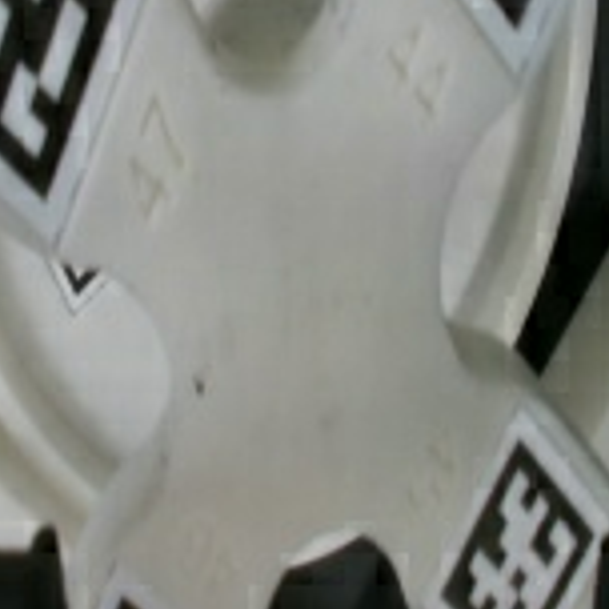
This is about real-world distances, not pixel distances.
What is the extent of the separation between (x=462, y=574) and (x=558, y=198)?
11.9 cm

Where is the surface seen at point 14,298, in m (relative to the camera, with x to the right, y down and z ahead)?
(-0.091, -0.001, 0.197)

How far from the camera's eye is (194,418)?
95mm

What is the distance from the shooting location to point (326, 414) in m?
0.099

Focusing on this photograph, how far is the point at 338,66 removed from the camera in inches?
3.34

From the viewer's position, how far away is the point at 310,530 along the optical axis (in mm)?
103

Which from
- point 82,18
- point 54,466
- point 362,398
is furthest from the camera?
point 54,466

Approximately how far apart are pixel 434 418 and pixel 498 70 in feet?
0.105

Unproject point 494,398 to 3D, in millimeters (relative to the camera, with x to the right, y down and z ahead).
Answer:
(30, 8, 103)

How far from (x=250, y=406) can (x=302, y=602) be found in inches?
6.39

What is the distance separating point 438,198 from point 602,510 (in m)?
0.046

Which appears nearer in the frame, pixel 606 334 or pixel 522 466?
pixel 522 466

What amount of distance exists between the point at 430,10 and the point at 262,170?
26 mm

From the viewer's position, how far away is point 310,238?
9.2cm

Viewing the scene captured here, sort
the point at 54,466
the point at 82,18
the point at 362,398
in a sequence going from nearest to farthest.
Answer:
the point at 82,18
the point at 362,398
the point at 54,466

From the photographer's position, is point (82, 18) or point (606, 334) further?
point (606, 334)

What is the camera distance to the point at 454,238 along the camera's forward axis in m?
0.217

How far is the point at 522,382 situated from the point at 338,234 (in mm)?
35

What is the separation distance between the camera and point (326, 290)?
0.308 feet

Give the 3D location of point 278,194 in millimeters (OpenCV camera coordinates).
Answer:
(-4, -9, 89)

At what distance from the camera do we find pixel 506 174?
0.213 metres

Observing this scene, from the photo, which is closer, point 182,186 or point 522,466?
point 182,186

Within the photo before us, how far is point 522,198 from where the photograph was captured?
0.212 metres
